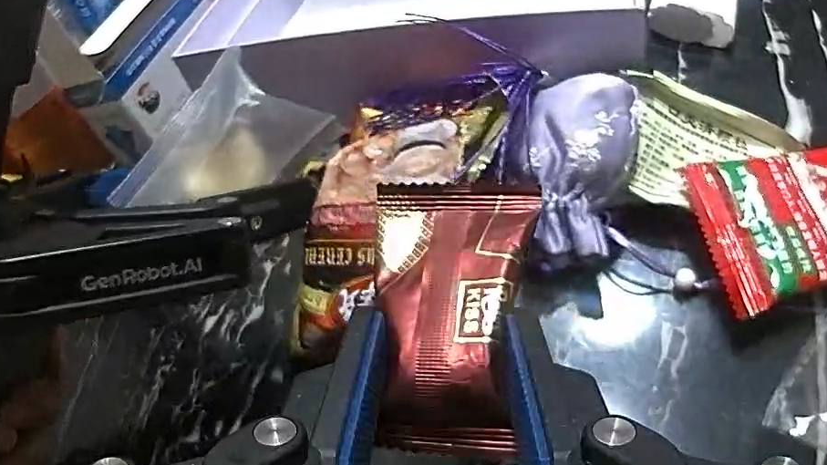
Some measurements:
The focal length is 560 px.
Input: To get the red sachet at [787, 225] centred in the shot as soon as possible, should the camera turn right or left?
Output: right
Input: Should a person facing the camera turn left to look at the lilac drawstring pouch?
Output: yes
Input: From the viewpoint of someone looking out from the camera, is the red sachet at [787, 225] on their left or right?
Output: right
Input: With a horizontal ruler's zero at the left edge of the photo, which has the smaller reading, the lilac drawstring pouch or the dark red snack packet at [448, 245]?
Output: the dark red snack packet
